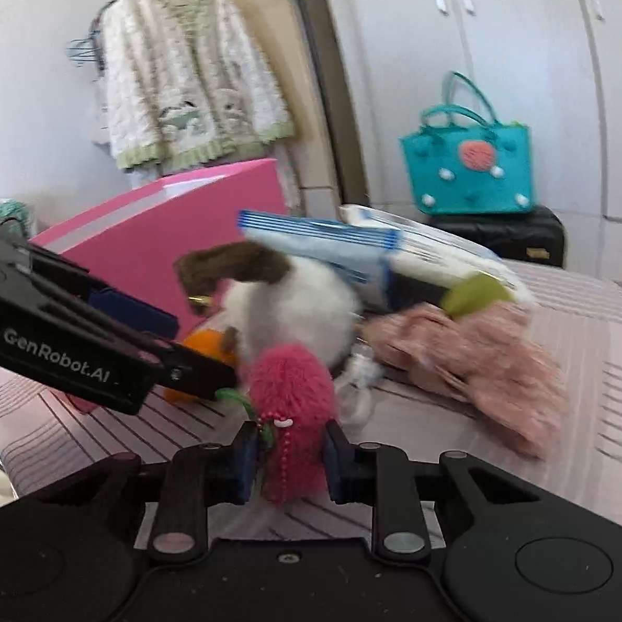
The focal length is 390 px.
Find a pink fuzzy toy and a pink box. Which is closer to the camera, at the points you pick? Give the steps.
Pink fuzzy toy: at (291, 387), depth ≈ 14.1 cm
Pink box: at (131, 240), depth ≈ 27.4 cm
Comparison: 14.1 < 27.4
Answer: pink fuzzy toy
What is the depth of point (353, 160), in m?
1.236
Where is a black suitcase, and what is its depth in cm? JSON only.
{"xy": [534, 236], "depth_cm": 72.2}
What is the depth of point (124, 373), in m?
0.110
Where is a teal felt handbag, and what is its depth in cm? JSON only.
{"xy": [462, 170], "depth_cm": 76.7}
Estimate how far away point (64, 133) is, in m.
1.198
